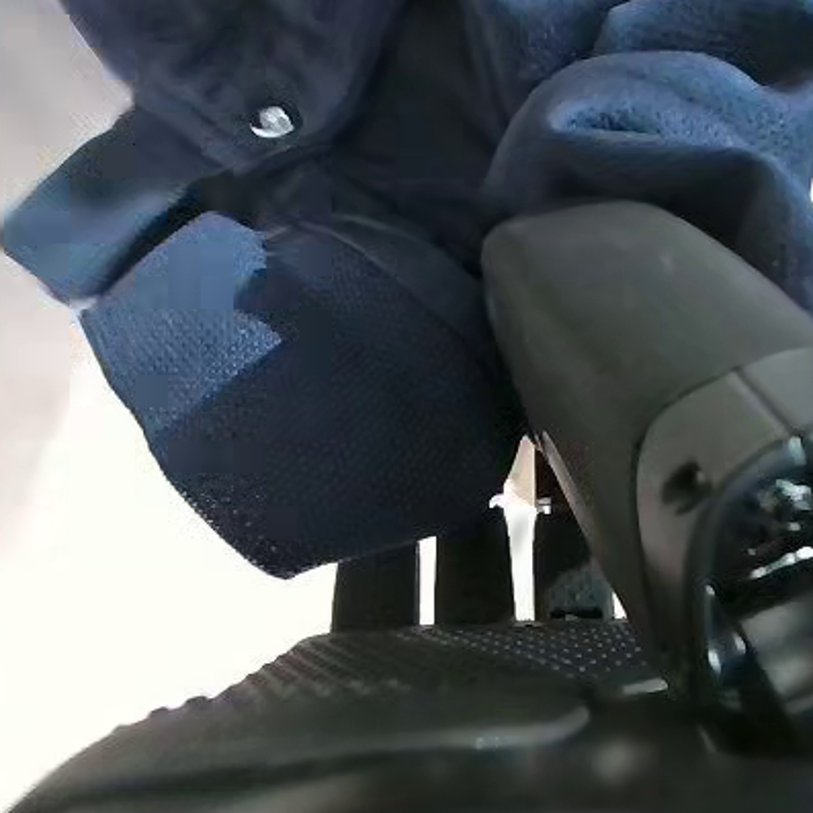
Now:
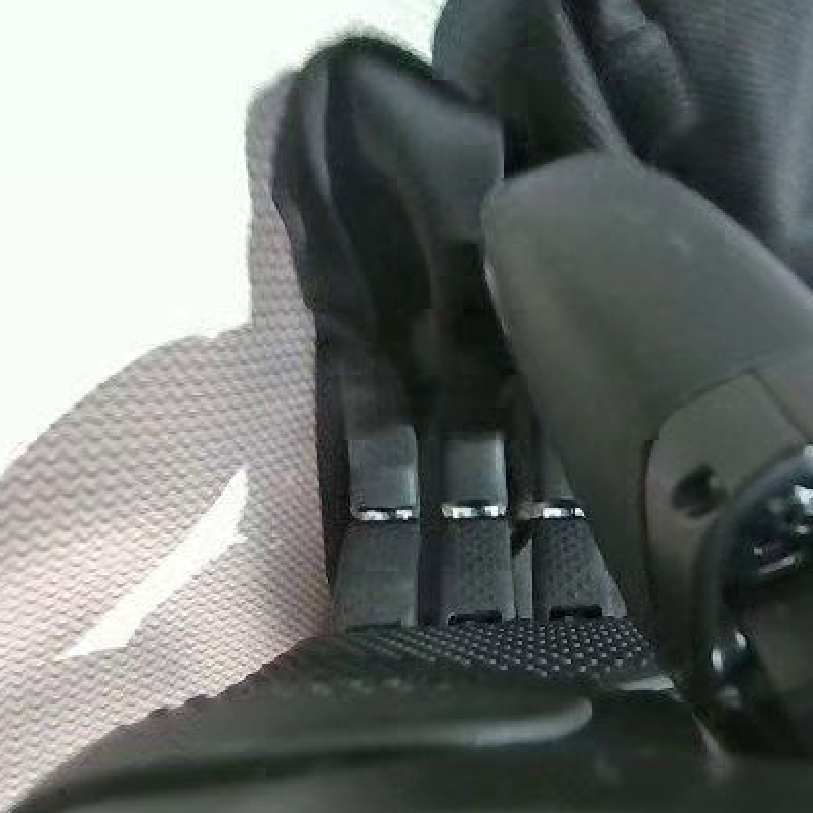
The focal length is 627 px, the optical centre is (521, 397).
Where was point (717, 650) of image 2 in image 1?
on the gripper
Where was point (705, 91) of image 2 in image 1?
out of view
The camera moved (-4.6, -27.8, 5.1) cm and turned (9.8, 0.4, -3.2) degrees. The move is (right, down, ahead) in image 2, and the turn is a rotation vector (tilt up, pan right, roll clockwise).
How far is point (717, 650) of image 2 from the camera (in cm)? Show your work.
In image 1: it moves with the camera, so can't triangulate
Estimated depth ~ 5.6 cm
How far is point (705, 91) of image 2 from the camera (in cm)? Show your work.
In image 1: out of view, so can't triangulate
Estimated depth ~ 14.4 cm
